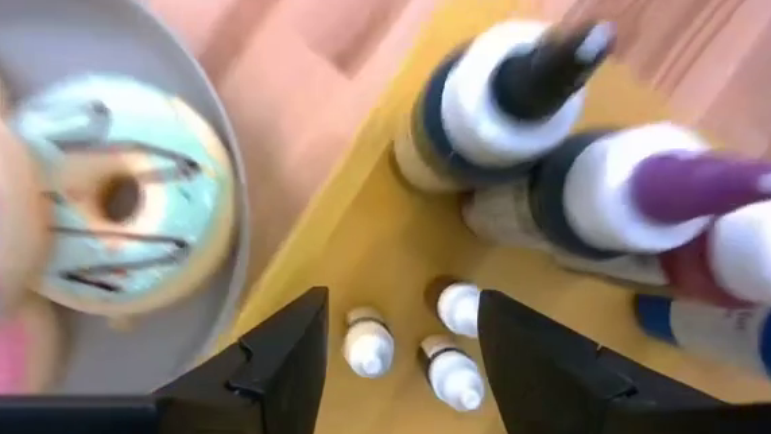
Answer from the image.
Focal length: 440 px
* **lens-to-small bottle at x=367, y=347 distance:** 6 inches
* **distance from fingertips to the translucent yellow rectangular tray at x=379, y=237:** 3 inches
* **the small bottle at x=367, y=347 above/below tool axis (wrist cam):** down by 1 inch
* **required lateral move for the small bottle at x=367, y=347:** left
